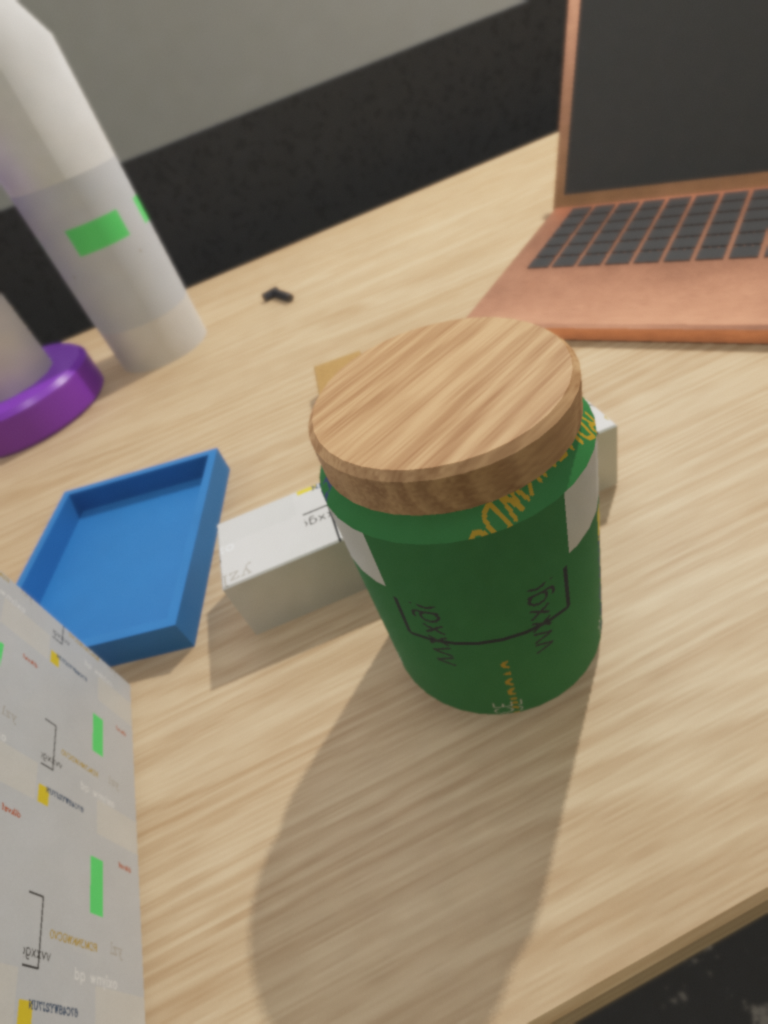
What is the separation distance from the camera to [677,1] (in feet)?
1.367

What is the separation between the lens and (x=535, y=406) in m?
0.134

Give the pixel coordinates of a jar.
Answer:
(470, 506)

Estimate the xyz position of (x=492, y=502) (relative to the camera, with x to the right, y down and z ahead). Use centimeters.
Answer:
(2.6, -0.2, 13.7)

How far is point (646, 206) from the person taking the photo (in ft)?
1.477

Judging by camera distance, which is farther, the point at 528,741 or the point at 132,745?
the point at 132,745

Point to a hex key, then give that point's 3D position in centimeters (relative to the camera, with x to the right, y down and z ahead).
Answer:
(277,295), at (-10.5, -21.3, 55.8)

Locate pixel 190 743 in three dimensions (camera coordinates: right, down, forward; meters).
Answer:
(-0.079, 0.094, 0.231)

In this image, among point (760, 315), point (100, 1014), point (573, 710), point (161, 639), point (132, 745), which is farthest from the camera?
point (760, 315)

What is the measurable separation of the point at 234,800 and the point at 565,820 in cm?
11.6

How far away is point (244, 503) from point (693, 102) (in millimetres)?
448

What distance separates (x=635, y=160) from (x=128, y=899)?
572 millimetres

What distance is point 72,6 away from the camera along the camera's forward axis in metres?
2.639

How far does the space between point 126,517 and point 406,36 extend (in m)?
2.805

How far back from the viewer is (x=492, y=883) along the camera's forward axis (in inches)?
6.62

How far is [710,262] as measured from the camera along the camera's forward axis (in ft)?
1.194

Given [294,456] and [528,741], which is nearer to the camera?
[528,741]

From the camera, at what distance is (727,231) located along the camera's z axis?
0.385m

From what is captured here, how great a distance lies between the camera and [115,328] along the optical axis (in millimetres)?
498
